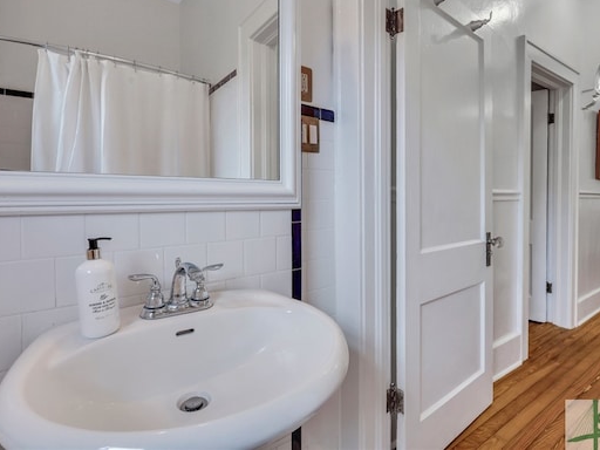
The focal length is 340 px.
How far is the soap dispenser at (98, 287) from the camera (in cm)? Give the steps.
Endpoints: (92, 237), (101, 337)
Actual size ≈ 19.3 cm
Apparent size = √((101 - 92)² + (337 - 237)²) = 100 px
Depth = focal length × actual size / apparent size = 340 × 19.3 / 100 = 65.6 cm
